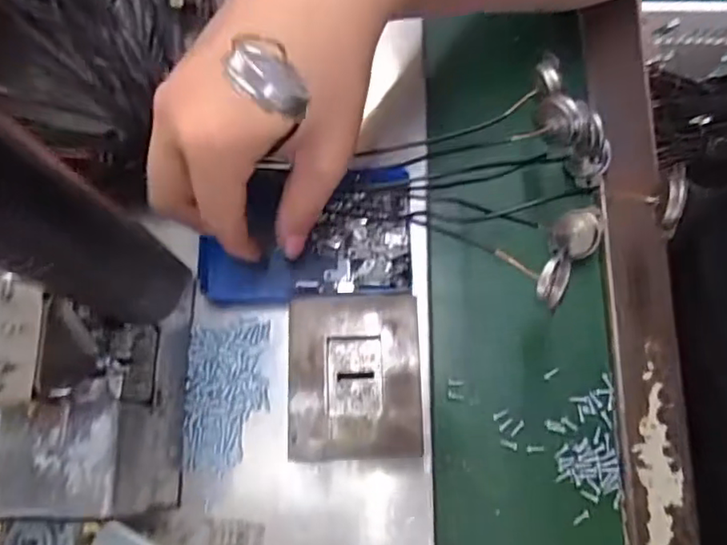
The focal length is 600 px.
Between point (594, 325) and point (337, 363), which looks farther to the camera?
point (594, 325)

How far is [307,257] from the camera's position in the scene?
1.096 ft

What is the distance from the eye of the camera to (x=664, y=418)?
1.047ft

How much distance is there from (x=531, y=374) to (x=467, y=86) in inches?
8.02

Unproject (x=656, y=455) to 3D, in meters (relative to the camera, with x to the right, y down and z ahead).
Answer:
(0.158, 0.100, 0.312)

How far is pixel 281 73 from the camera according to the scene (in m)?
0.168

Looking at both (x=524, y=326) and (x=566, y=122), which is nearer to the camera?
(x=566, y=122)

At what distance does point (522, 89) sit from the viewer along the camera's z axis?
0.418 m

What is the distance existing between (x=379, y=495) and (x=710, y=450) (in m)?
0.193

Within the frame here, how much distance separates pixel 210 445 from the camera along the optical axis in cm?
30.7

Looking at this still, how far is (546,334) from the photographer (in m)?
0.337

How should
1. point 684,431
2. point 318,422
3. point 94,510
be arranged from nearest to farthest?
point 94,510 < point 318,422 < point 684,431

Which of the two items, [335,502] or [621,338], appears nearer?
[335,502]

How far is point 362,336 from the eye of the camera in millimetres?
299

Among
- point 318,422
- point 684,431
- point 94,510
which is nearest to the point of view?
point 94,510

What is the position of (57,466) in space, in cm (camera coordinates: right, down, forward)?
(-11.8, 7.6, 23.3)

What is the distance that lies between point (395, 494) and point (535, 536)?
7.9 cm

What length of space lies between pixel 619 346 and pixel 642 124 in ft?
0.581

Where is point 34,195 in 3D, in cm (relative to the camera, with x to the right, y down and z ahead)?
(-8.3, -1.9, 15.8)

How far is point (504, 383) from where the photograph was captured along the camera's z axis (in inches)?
12.96

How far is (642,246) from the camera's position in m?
0.338

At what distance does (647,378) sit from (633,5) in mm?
235

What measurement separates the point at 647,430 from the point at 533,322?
84 mm
